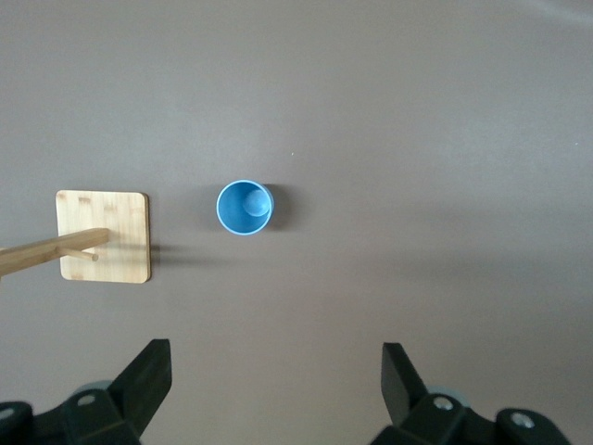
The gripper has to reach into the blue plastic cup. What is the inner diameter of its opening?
approx. 74 mm
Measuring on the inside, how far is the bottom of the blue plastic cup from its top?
approx. 92 mm
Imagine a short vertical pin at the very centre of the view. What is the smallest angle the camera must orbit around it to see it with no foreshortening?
approx. 82 deg
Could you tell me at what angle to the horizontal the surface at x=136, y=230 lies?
approx. 1 deg
